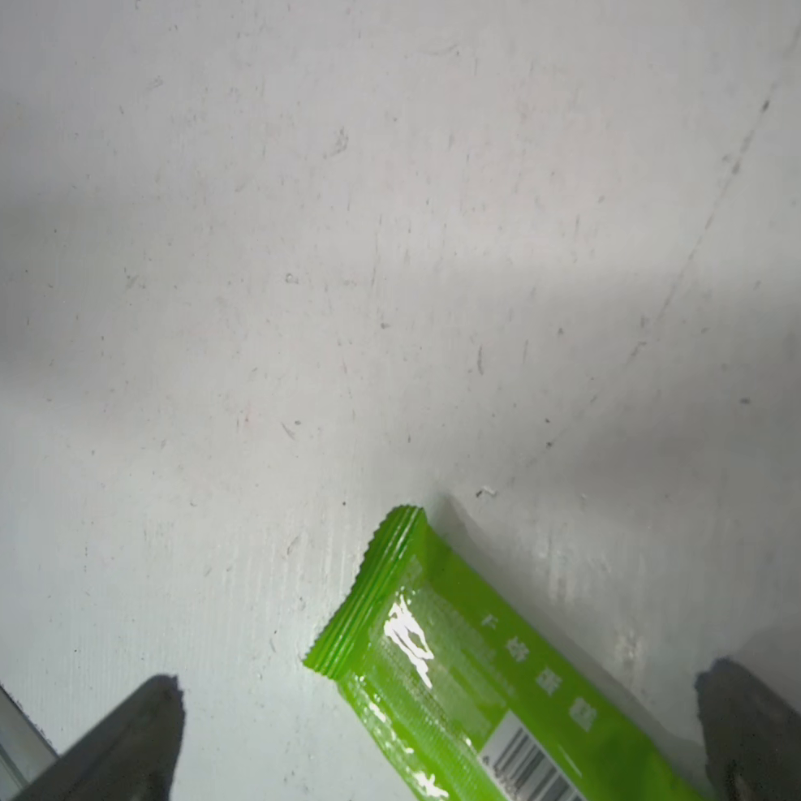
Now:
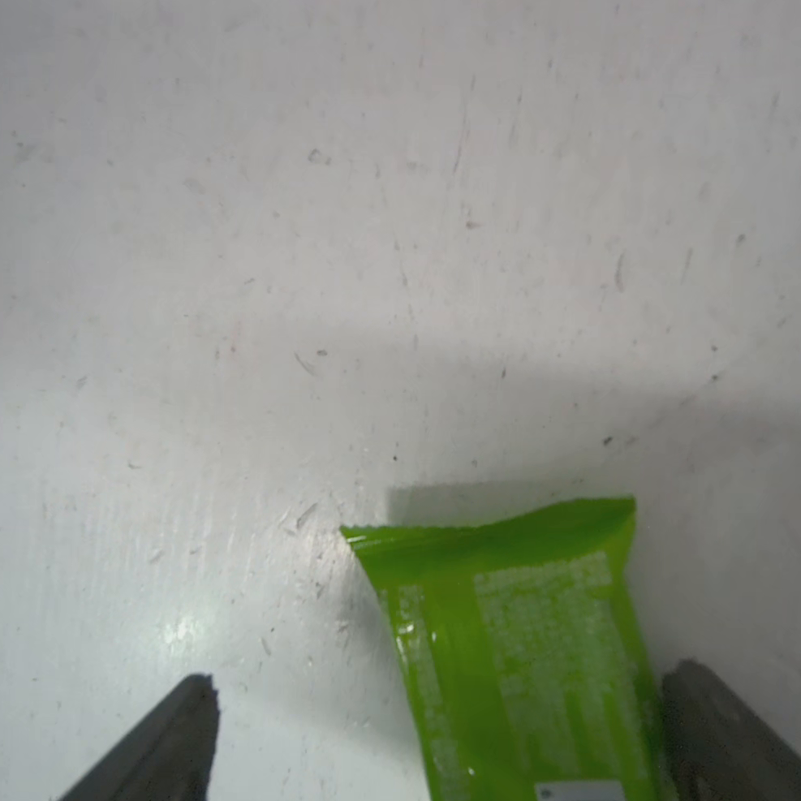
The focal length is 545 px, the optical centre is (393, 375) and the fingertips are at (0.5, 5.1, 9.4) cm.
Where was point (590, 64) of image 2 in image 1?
[453, 200]
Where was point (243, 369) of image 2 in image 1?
[252, 434]
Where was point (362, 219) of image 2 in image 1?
[318, 323]
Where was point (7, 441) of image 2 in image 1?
[125, 485]
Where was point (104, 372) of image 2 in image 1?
[175, 435]
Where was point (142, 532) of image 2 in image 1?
[199, 553]
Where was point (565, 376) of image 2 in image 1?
[448, 442]
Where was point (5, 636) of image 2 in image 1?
[125, 624]
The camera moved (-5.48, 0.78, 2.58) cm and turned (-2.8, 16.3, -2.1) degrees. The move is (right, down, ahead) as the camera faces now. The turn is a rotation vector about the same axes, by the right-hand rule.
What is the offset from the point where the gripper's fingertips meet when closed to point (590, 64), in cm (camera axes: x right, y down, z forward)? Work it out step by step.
In image 1: (453, 200)
Lens distortion: small
Corrected for the turn = (453, 200) rotated by (2.8, -16.3, 2.1) degrees = (304, 168)
Disparity in x = 304 - 590 = -286 px
Pixels from centre = 304 - 393 = -89 px
Depth = (focal length * move right - pixels from centre * move ahead) / disparity = (545 * (-5.48) - (-89) * 2.58) / (-286) = (-2986.6 - (-229.62)) / (-286) = -2756.98 / (-286) = 9.6 cm
Right of the camera: about 3.5 cm
Down from the camera: about -5.1 cm
Offset = (right, down, depth) - fingertips = (3.5, -5.1, 9.6) - (0.5, 5.1, 9.4) = (3.0, -10.2, 0.2) cm
Between the fingers? no
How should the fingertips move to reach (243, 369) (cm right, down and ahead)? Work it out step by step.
In image 1: (252, 434)
Lens distortion: small
Corrected for the turn = (252, 434) rotated by (2.8, -16.3, 2.1) degrees = (67, 404)
Disparity in x = 67 - 243 = -176 px
Pixels from centre = 67 - 393 = -326 px
Depth = (focal length * move right - pixels from centre * move ahead) / disparity = (545 * (-5.48) - (-326) * 2.58) / (-176) = (-2986.6 - (-841.08)) / (-176) = -2145.52 / (-176) = 12.2 cm
Right of the camera = (x - centre x) * depth / focal length = (243 - 393) * 12.2 / 545 = -3.4 cm
Down from the camera = (y - centre y) * depth / focal length = (369 - 375) * 12.2 / 545 = -0.1 cm
Offset = (right, down, depth) - fingertips = (-3.4, -0.1, 12.2) - (0.5, 5.1, 9.4) = (-3.9, -5.2, 2.8) cm
Between the fingers? no
